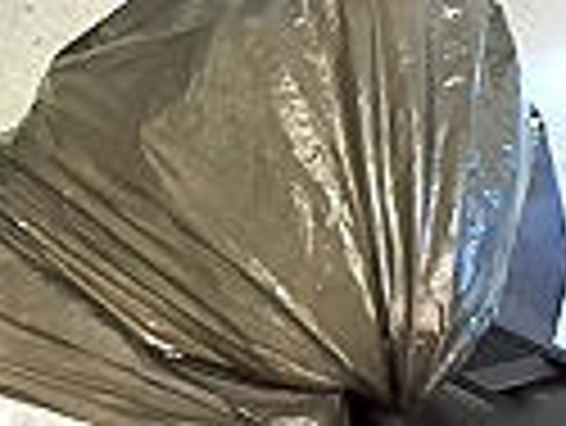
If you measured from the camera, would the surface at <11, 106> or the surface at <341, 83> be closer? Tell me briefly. The surface at <341, 83> is closest.
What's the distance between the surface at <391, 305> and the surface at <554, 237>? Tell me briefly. Roughly 22.2 inches.
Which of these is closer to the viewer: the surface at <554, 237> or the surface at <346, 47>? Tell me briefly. The surface at <346, 47> is nearer the lens.
